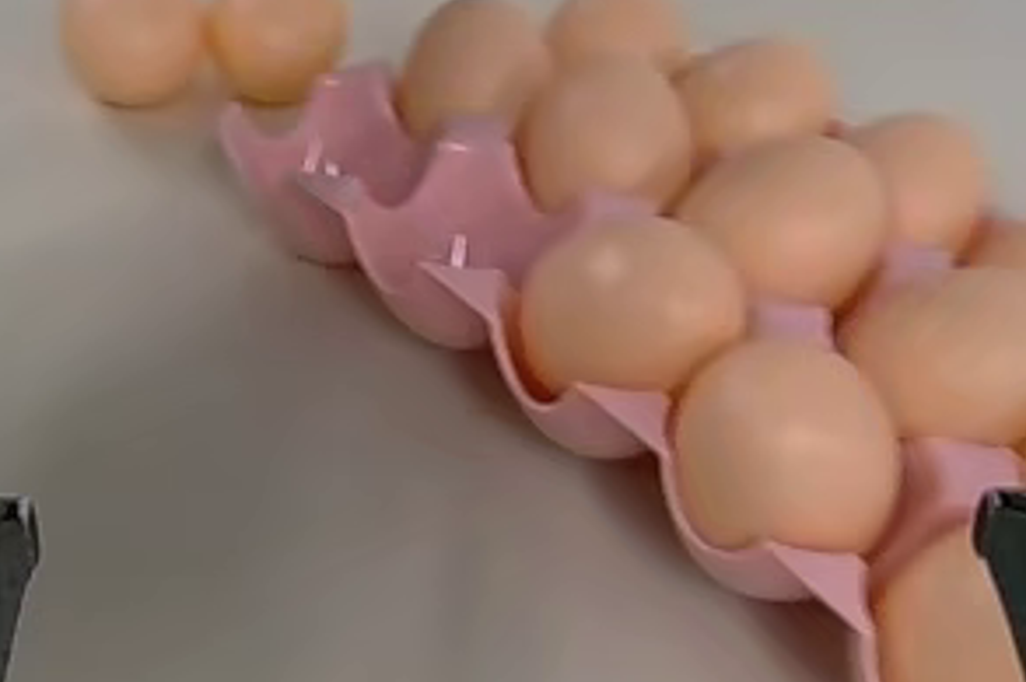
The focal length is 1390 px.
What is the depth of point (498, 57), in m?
0.345
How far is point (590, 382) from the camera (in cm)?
26.3
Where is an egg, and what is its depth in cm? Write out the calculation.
Pixel: (789, 456)
Endpoints: (674, 445), (898, 445)
Span in the image = 898 - 674 = 224 px
True span: about 4.1 cm
Depth = focal length * true span / span in the image = 1390 * 4.1 / 224 = 25.4 cm
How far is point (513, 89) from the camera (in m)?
0.341
